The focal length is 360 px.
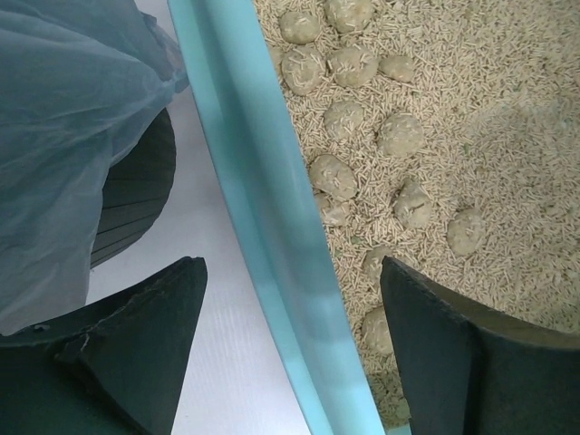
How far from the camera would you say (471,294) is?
27.2cm

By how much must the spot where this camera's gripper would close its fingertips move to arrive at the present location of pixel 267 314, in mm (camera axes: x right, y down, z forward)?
(-13, 35, 55)

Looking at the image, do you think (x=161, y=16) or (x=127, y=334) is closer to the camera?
(x=127, y=334)

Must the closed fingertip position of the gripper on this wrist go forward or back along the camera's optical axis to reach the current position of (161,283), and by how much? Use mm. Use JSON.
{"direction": "back", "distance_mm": 41}

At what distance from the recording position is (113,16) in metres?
0.132

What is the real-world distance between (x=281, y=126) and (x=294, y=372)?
5.66 inches

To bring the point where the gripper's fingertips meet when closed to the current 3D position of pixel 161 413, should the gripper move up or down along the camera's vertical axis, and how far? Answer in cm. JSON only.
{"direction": "down", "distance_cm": 3.8}

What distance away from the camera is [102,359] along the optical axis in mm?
72

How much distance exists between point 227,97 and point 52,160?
93mm

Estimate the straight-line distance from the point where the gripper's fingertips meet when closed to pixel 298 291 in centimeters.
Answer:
2.1

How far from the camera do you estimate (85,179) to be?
0.100 m

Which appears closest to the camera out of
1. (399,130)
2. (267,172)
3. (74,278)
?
(74,278)

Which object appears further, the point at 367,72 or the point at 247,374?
the point at 247,374

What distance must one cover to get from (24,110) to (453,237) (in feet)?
0.895

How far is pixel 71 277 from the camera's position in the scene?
10.4 centimetres

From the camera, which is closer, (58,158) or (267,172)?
(58,158)

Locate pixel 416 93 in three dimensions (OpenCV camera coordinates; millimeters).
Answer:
(94, -95, 263)

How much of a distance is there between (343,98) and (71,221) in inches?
8.37

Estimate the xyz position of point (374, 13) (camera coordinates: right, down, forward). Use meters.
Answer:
(0.063, -0.156, 0.264)

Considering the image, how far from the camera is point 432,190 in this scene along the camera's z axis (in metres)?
0.275

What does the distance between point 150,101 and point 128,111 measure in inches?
0.51

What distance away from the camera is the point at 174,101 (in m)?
0.286

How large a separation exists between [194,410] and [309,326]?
0.200 m

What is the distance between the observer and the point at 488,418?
2.68 inches

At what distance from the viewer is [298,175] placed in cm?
13.8

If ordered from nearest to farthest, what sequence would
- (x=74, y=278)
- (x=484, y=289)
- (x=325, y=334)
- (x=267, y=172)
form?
(x=74, y=278) < (x=267, y=172) < (x=325, y=334) < (x=484, y=289)

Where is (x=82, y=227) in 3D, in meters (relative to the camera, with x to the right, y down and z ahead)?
(-0.061, 0.002, 0.104)
